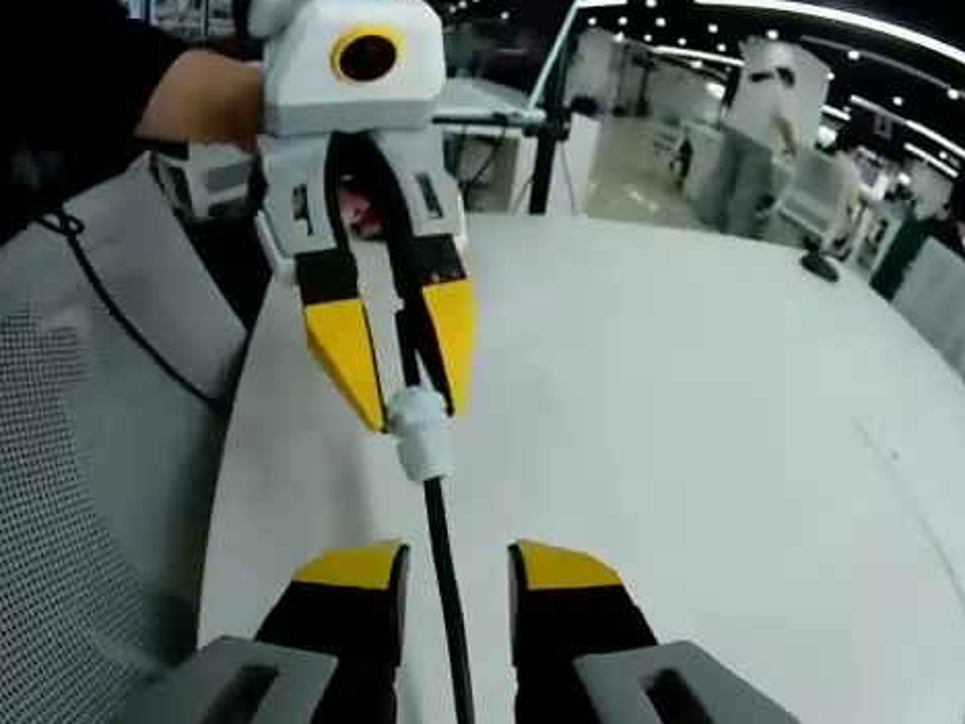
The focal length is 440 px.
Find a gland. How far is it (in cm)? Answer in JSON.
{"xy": [419, 436], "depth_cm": 14.3}
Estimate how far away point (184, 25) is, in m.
2.165
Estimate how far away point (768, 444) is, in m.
0.274
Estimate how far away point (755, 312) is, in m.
0.453
